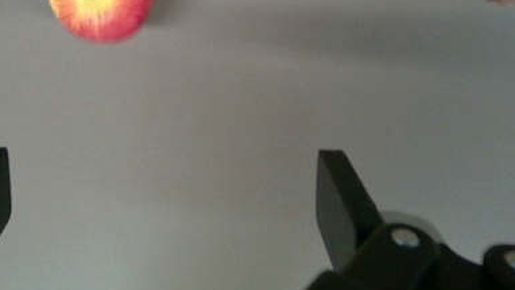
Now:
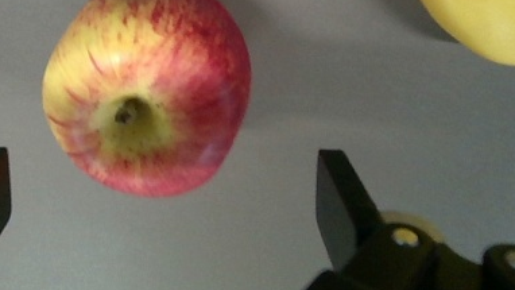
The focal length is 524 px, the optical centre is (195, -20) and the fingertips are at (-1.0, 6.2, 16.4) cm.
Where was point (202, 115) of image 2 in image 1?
out of view
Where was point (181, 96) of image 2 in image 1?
out of view
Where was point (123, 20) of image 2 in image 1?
out of view
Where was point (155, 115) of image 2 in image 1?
out of view
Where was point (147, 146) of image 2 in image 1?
[101, 7]
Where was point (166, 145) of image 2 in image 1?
[110, 7]
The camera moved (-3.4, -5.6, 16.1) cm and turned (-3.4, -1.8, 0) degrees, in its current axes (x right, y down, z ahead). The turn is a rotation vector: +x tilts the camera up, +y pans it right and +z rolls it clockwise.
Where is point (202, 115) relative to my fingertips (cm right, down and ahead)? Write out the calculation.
In image 1: out of view, so can't triangulate
Estimated depth ≈ 16.7 cm
Right of the camera = (x − centre x) × depth / focal length = (202 − 195) × 16.7 / 524 = 0.2 cm
Down from the camera = (y − centre y) × depth / focal length = (115 − (-20)) × 16.7 / 524 = 4.3 cm
Offset = (right, down, depth) − fingertips = (0.2, 4.3, 16.7) − (-1.0, 6.2, 16.4) = (1.2, -1.9, 0.3) cm
Between the fingers? no
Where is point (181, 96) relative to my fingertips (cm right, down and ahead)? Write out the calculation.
In image 1: out of view, so can't triangulate
Estimated depth ≈ 16.4 cm
Right of the camera = (x − centre x) × depth / focal length = (181 − 195) × 16.4 / 524 = -0.4 cm
Down from the camera = (y − centre y) × depth / focal length = (96 − (-20)) × 16.4 / 524 = 3.6 cm
Offset = (right, down, depth) − fingertips = (-0.4, 3.6, 16.4) − (-1.0, 6.2, 16.4) = (0.6, -2.6, 0.0) cm
Between the fingers? no
